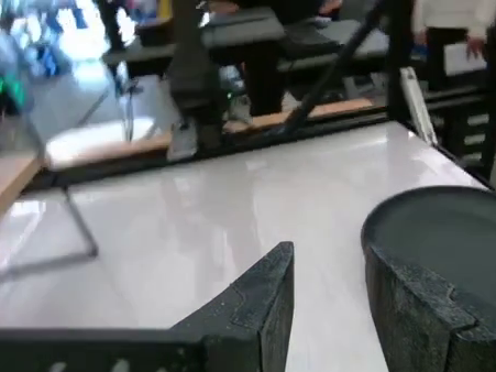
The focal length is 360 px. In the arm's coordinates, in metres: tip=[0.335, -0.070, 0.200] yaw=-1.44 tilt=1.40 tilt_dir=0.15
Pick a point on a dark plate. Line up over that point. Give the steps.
Dark plate: at (463, 248)
Spot straight below the gripper: below the picture
Error right in the picture ≈ 0.150 m
Error up in the picture ≈ 0.225 m
Picture right, in the arm's axes = (cos(yaw), sin(yaw)) = (cos(-1.44), sin(-1.44)) = (0.130, -0.991)
Picture up, in the arm's axes = (-sin(yaw), cos(yaw)) = (0.991, 0.130)
Move = error right · picture right + error up · picture up = 0.150 · (0.130, -0.991) + 0.225 · (0.991, 0.130) = (0.242, -0.119) m
Goal = tip + move = (0.335, -0.070) + (0.242, -0.119) = (0.577, -0.189) m
Length of the move = √(0.242² + (-0.119)²) = 0.270 m
Lined up already (within 0.02 m)? 0.270 ≥ 0.02, so no
